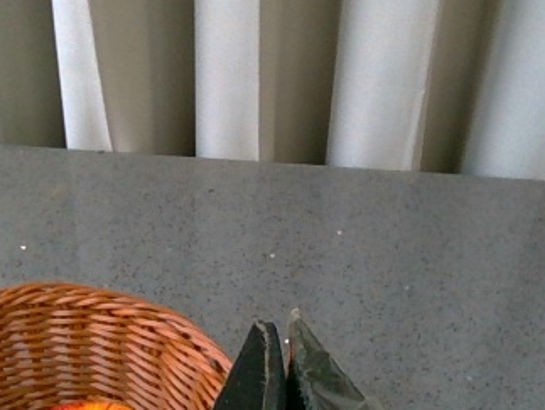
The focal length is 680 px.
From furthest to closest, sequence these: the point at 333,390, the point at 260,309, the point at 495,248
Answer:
the point at 495,248 → the point at 260,309 → the point at 333,390

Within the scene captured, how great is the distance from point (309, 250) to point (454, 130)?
9.35 inches

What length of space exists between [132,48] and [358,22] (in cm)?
20.4

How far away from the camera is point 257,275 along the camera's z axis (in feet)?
1.698

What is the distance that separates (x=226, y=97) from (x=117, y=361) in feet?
1.053

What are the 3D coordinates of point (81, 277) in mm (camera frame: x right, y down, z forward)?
(-146, 55, 503)

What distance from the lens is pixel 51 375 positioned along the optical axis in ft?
1.243

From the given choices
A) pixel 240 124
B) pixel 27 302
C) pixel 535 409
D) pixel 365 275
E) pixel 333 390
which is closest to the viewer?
pixel 333 390

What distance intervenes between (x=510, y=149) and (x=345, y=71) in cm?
17.7

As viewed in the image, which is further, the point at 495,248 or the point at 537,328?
the point at 495,248

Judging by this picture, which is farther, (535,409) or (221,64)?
(221,64)

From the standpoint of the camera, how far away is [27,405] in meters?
0.377

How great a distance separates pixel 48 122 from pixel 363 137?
1.066 ft

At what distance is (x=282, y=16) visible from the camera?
1.950 ft

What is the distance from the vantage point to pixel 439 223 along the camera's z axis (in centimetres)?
59.3

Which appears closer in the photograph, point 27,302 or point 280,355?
point 280,355

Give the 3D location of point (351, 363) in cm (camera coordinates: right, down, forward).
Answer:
(5.1, 10.3, 44.4)

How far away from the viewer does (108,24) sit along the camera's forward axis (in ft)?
1.889

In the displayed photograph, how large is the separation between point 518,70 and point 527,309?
0.755 ft

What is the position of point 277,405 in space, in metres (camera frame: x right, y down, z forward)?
(0.000, 0.023, 0.079)

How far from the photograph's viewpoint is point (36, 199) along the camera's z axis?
593 mm

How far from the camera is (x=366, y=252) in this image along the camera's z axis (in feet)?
1.813

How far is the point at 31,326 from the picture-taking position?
0.370 m
